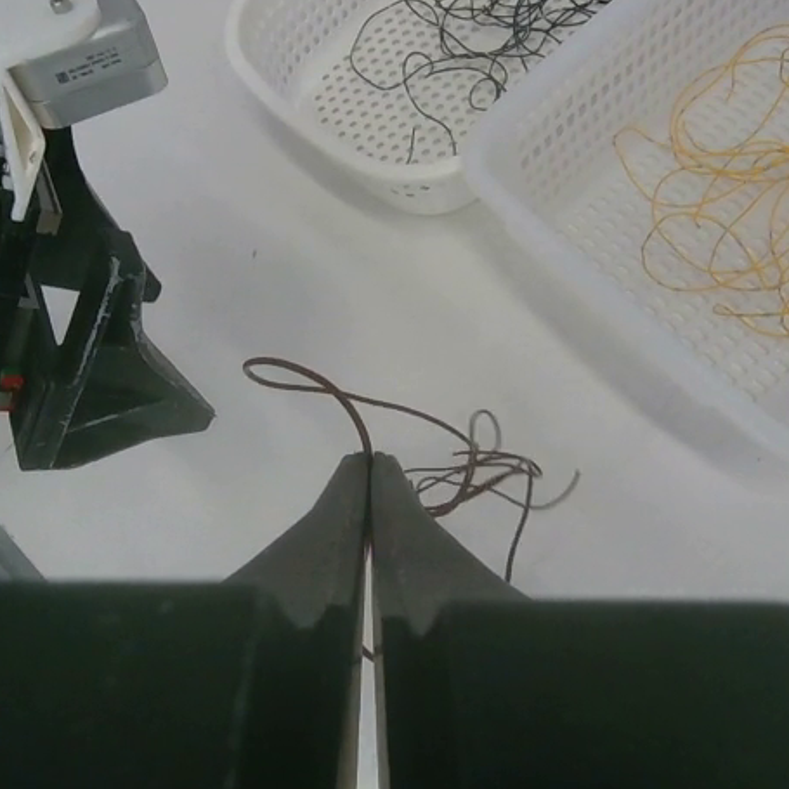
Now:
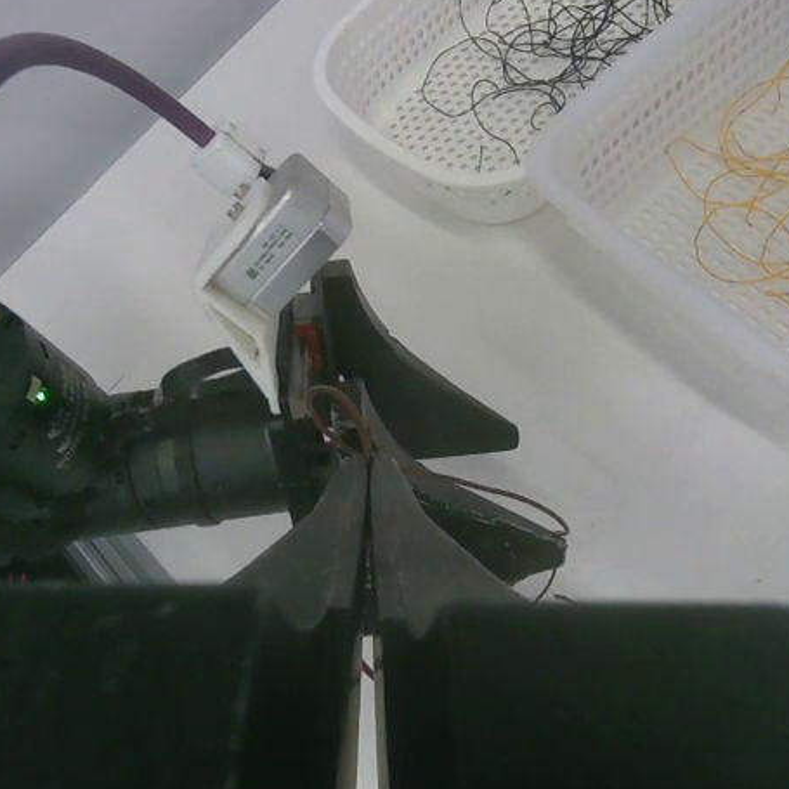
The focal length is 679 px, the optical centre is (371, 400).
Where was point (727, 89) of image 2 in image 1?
[680, 73]
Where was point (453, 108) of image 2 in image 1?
[384, 79]
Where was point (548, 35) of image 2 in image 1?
[490, 0]
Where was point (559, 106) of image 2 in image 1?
[500, 83]
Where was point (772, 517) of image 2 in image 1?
[711, 549]
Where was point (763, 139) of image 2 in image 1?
[716, 131]
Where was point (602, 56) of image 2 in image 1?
[547, 27]
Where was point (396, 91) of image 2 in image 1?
[321, 56]
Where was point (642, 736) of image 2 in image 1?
on the gripper
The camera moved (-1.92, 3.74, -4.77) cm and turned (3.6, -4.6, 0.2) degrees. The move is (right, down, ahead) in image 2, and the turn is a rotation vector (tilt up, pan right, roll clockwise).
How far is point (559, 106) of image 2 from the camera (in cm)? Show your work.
Same point in image 1: (500, 83)
Lens distortion: small
With the camera's turn undone = (500, 83) rotated by (-3.6, 4.6, -0.2) degrees = (552, 128)
Parallax in y = 128 - 106 = 22 px
Pixels from centre = 128 - 400 = -272 px
Depth = (focal length × move down - pixels from centre × move ahead) / parallax = (679 × 3.74 - (-272) × (-4.77)) / 22 = (2539.46 - 1297.44) / 22 = 1242.02 / 22 = 56.5 cm
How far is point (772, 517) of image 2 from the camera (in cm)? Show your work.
Same point in image 1: (711, 549)
Lens distortion: small
With the camera's turn undone = (711, 549) rotated by (-3.6, 4.6, -0.2) degrees = (789, 601)
Parallax in y = 601 - 517 = 84 px
Pixels from centre = 601 - 400 = 201 px
Depth = (focal length × move down - pixels from centre × move ahead) / parallax = (679 × 3.74 - 201 × (-4.77)) / 84 = (2539.46 - (-958.77)) / 84 = 3498.23 / 84 = 41.6 cm
